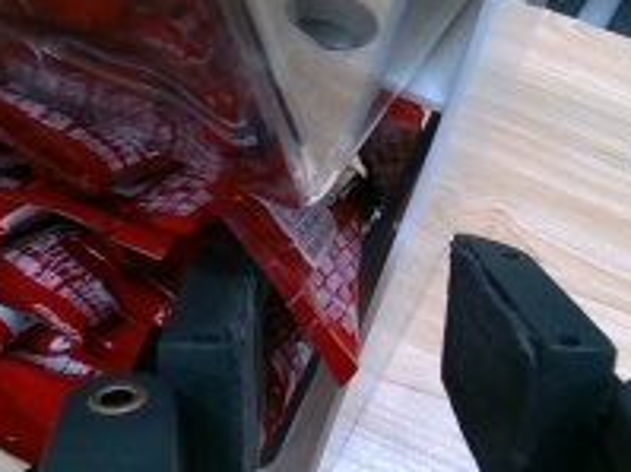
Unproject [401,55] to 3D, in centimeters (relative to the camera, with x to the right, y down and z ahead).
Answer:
(1.3, -2.7, 10.5)

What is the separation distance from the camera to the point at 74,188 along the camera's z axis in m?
0.102

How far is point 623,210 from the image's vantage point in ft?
0.928

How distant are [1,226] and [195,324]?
0.173 feet

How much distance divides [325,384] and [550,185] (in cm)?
17.8

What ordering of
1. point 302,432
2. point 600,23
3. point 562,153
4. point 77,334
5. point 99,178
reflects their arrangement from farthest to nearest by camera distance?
point 600,23, point 562,153, point 302,432, point 77,334, point 99,178

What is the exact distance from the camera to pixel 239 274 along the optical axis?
3.40 inches

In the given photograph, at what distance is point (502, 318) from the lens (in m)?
0.084

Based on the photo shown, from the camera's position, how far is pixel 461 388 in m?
0.097

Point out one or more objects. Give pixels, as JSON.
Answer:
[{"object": "clear dispenser box", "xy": [375, 96]}]

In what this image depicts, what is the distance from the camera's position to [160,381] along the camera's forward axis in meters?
0.073

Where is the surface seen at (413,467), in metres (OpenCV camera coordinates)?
(0.029, 0.069, 0.201)

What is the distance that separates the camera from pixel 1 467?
0.188 metres

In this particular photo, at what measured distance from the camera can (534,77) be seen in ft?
1.099

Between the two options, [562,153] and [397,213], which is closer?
[397,213]

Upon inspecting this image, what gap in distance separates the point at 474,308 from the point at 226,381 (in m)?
0.037

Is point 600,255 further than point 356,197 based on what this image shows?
Yes

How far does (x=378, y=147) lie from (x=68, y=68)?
0.057 meters
